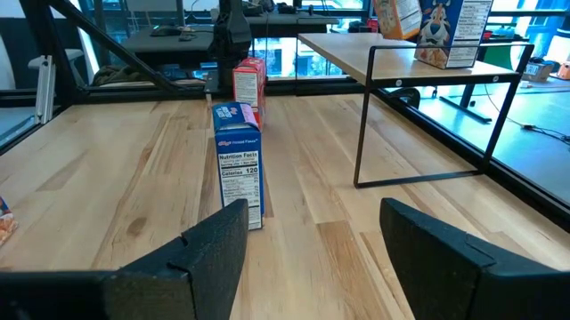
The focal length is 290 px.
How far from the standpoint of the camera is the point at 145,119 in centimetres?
59.0

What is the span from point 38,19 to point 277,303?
70.1cm

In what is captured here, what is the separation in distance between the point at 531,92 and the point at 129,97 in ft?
15.221

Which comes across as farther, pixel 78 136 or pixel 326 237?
pixel 78 136

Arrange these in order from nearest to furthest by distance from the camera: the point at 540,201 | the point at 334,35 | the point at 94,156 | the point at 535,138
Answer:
the point at 540,201 → the point at 94,156 → the point at 334,35 → the point at 535,138

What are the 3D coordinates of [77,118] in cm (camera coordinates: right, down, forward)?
(-44.0, -8.5, 58.8)

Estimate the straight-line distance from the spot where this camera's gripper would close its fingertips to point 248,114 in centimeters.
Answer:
18.8

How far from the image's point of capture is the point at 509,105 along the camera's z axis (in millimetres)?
379

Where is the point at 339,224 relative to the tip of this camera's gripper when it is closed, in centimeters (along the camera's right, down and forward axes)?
(4.5, 5.5, 22.2)

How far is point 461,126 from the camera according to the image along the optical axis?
9.125 ft

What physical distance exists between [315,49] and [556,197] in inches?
16.07

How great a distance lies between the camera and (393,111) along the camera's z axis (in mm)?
654

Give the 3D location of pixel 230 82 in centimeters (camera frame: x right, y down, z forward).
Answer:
(-14.7, -18.8, 70.0)

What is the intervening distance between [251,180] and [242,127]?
5.5 cm

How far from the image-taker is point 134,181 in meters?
0.397

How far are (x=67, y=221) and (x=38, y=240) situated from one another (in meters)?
0.031

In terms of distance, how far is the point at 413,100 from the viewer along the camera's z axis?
65.2 cm

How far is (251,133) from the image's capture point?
0.848 feet

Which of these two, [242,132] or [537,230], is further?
[537,230]

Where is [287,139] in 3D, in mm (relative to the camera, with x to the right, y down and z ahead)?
(-7, -37, 522)

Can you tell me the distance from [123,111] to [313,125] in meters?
0.417

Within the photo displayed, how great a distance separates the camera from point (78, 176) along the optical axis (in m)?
0.406

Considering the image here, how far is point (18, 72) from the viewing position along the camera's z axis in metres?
2.609

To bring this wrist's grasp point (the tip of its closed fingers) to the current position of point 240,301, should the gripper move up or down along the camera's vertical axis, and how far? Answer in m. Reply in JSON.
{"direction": "down", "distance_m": 0.103}

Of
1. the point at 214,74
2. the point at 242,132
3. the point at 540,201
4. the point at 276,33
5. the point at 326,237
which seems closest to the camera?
the point at 242,132

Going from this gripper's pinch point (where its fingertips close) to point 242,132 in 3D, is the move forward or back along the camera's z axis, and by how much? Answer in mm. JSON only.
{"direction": "forward", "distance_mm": 148}

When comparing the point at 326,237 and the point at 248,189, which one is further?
the point at 326,237
